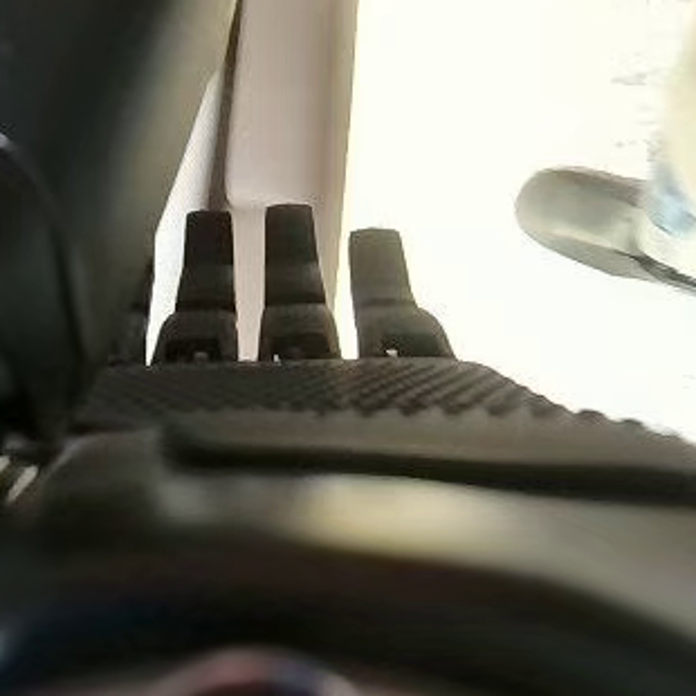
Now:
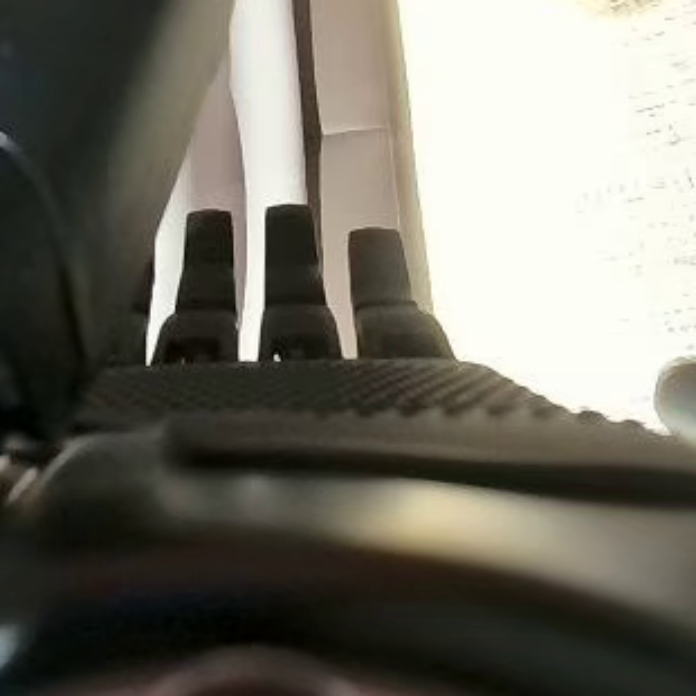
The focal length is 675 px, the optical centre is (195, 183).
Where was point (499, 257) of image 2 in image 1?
[444, 67]
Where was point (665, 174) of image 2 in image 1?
out of view
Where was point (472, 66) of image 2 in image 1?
out of view
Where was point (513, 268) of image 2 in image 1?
[455, 79]
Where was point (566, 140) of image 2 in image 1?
out of view
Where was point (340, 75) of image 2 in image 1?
out of view
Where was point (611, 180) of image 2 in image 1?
out of view
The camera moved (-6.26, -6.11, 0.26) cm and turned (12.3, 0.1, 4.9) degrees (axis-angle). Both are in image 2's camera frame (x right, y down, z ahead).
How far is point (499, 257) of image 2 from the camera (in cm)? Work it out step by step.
Match in image 1: (444, 67)
Lens distortion: small
With the camera's turn undone = (444, 67) rotated by (-12.3, -0.1, -4.9) degrees = (434, 193)
Disparity in x = 434 − 499 = -65 px
Pixels from centre = 434 − 195 = 239 px
Depth = (focal length × move right − pixels from centre × move ahead) / disparity = (675 × (-6.26) − 239 × 0.26) / (-65) = (-4225.5 − 62.14) / (-65) = -4287.64 / (-65) = 66.0 cm
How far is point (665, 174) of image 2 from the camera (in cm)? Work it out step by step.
Match in image 1: out of view, so can't triangulate
Depth ≈ 62.8 cm
